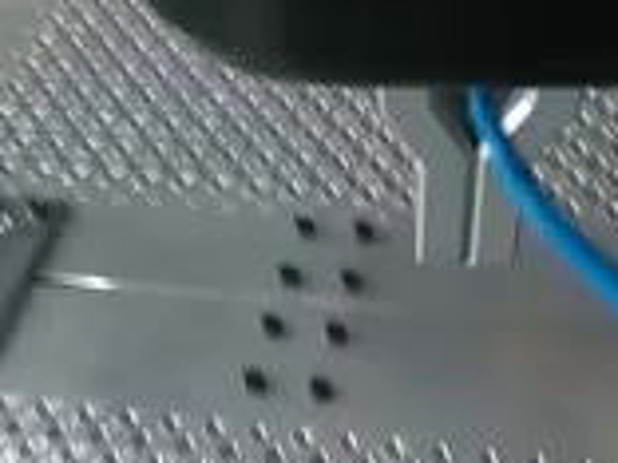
| more remote of the point at (600, 330) and the point at (283, 160) | the point at (283, 160) |
| spatial distance the point at (283, 160) to the point at (239, 172) | 2.3 cm |
| camera depth of the point at (97, 124) | 66.4 cm |
| measured depth of the point at (271, 330) | 55.2 cm |
| the point at (223, 370) z-depth | 54.6 cm |
| the point at (223, 370) distance from the point at (211, 231) | 8.2 cm |
| the point at (211, 231) z distance from camera | 59.9 cm |
